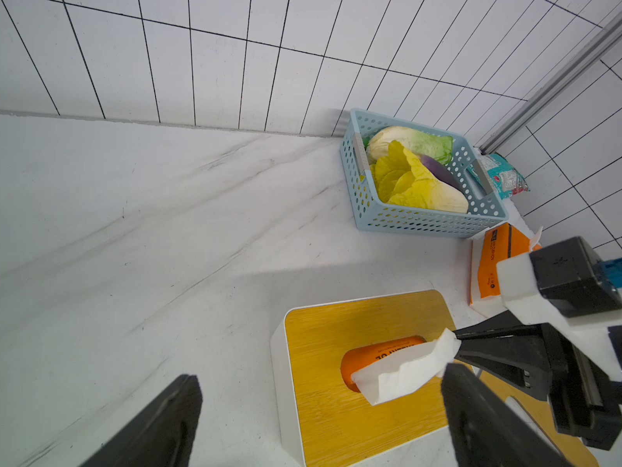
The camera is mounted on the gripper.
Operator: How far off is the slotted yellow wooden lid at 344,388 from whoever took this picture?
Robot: About 24.3 cm.
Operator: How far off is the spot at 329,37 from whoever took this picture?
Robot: About 42.6 cm.
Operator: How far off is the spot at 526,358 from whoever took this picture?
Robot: About 19.6 cm.
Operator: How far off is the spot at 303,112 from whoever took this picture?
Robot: About 52.7 cm.
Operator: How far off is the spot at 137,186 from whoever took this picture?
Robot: About 36.7 cm.
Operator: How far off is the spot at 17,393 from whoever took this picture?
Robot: About 23.5 cm.
